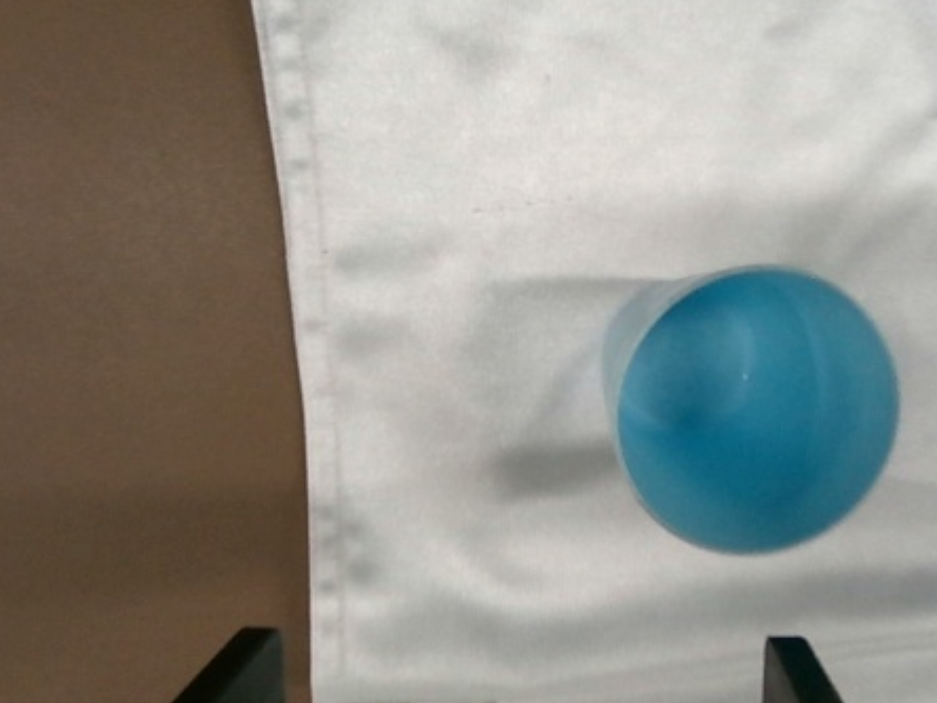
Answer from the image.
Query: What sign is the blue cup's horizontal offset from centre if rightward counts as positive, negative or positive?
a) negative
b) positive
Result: b
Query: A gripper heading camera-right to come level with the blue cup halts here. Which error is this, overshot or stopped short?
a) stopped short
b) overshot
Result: a
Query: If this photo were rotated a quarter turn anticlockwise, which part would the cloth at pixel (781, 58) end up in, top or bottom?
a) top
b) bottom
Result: a
